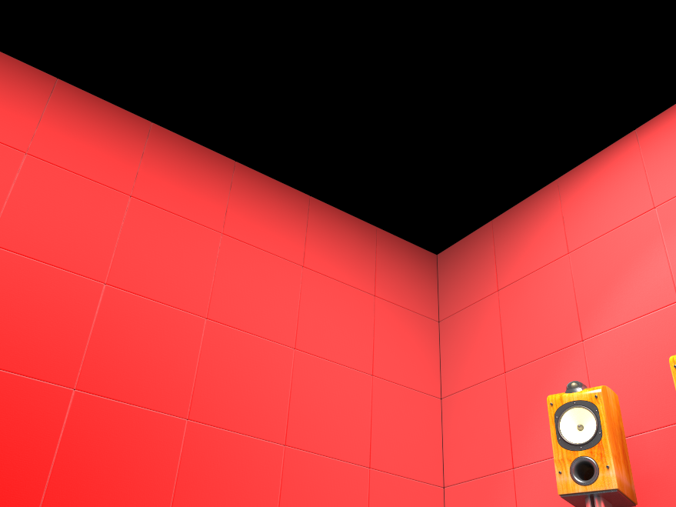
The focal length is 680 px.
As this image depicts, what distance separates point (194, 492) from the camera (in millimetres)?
2887

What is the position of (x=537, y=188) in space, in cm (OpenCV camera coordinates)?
(115, -37, 392)

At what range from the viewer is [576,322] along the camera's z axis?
131 inches

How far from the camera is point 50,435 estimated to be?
2658mm

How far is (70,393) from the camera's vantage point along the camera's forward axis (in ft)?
9.08

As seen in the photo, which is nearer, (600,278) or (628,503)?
(628,503)

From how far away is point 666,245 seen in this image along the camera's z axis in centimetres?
305

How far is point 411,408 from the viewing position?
3797 mm

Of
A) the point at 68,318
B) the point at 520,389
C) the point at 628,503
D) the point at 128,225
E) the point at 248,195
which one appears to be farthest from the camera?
the point at 248,195

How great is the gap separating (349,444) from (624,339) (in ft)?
4.62

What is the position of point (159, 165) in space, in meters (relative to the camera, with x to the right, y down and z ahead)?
(-0.92, -0.46, 3.52)

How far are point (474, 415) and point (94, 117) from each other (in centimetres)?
252

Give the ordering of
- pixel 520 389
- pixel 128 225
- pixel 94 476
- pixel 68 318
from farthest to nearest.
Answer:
pixel 520 389 > pixel 128 225 > pixel 68 318 > pixel 94 476

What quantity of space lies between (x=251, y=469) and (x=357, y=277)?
4.37ft

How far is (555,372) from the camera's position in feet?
10.9

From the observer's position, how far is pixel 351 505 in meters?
3.30

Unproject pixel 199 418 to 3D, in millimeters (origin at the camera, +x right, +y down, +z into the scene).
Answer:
(-615, 735, 3044)

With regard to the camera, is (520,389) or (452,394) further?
(452,394)

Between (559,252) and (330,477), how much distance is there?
5.39ft

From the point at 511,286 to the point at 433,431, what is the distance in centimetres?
92

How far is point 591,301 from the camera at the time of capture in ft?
10.8

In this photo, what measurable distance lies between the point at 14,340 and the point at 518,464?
2.34 m

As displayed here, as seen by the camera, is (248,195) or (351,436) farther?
(248,195)
